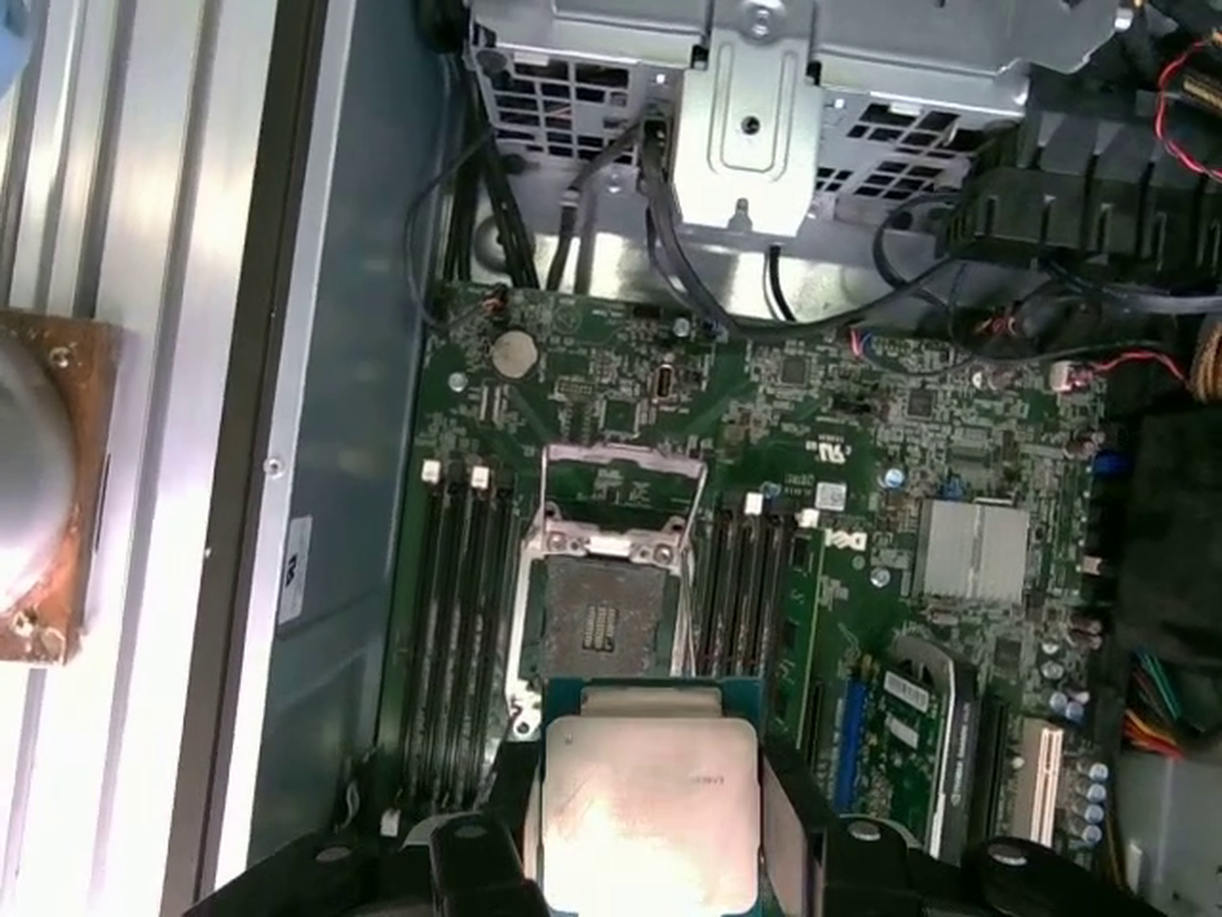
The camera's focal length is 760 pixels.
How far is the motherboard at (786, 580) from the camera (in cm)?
33.6
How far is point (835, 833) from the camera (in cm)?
10.9
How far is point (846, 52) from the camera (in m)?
0.26
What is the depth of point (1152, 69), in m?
0.25
